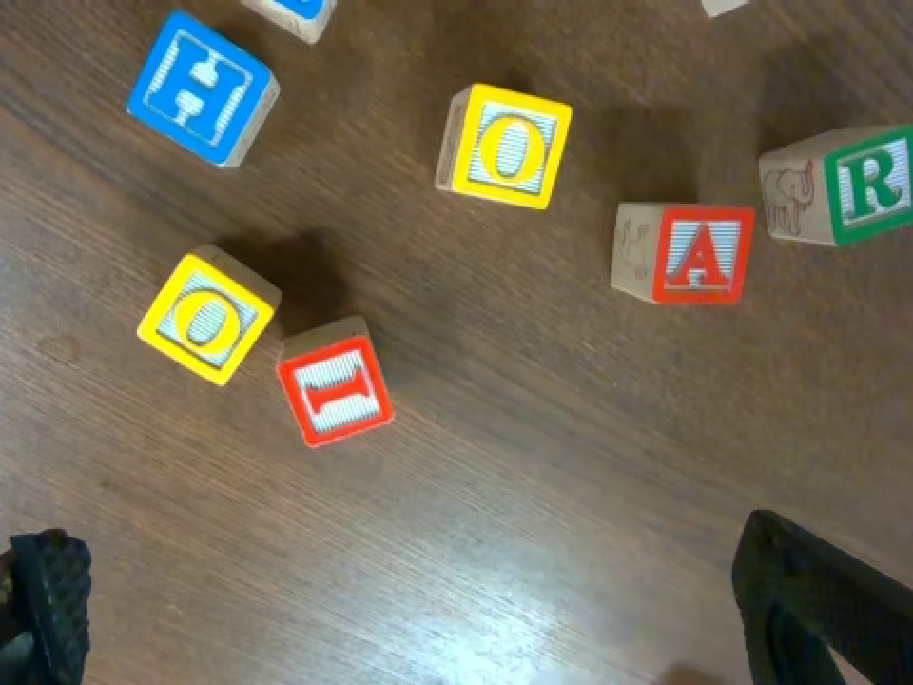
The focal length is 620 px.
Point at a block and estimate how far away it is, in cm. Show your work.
Position in the image: (508, 126)
Endpoints: (490, 199), (515, 93)
Size in the image = √((515 − 490)² + (199 − 93)²) = 109 px
Physical size ≈ 3.0 cm
Depth = focal length × physical size ÷ size in the image = 620 × 3.0 ÷ 109 = 17.1 cm
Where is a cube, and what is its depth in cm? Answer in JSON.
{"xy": [841, 179], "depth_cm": 18.8}
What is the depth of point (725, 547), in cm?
25.6
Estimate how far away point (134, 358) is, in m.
0.213
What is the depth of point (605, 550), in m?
0.251
